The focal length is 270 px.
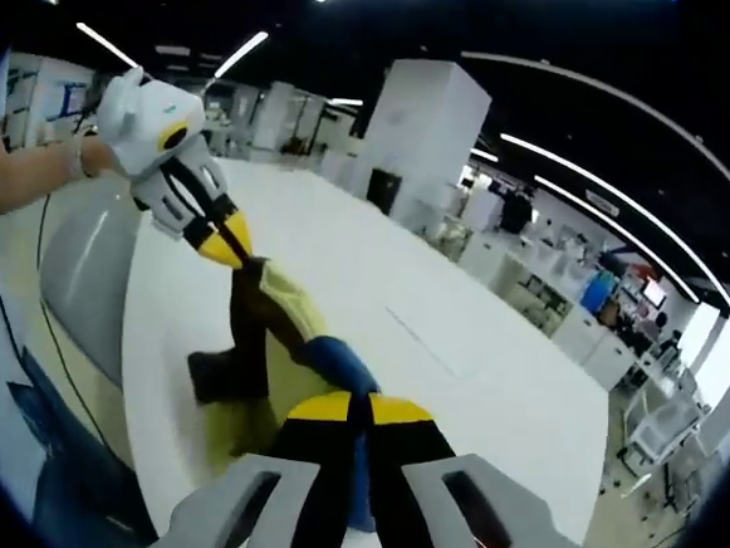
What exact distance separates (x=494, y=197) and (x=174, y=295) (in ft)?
8.389

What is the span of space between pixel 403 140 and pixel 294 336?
3.176 metres

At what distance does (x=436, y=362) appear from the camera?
0.535 m

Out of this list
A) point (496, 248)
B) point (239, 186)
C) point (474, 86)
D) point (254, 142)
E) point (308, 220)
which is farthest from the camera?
point (254, 142)

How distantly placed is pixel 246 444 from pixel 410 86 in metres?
3.593

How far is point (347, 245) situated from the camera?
915 mm

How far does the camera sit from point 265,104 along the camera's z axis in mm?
5928

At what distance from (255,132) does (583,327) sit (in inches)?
314.17

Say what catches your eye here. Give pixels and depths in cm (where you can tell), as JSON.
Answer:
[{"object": "grey chair", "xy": [78, 255]}, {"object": "table", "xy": [380, 255], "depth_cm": 93.7}, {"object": "garment", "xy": [285, 319], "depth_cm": 17.3}]

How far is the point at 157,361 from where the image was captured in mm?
291

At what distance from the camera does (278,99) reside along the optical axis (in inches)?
237.58

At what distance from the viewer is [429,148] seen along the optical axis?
2.761 metres

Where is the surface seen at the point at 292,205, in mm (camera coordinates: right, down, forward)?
(-314, -296, 1095)

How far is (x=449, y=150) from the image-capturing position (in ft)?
9.615

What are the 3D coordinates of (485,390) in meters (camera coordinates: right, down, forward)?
(0.263, 0.252, 0.498)

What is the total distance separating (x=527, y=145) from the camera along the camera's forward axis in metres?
3.991

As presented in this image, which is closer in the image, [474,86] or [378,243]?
[378,243]

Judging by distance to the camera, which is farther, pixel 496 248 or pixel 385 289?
pixel 496 248
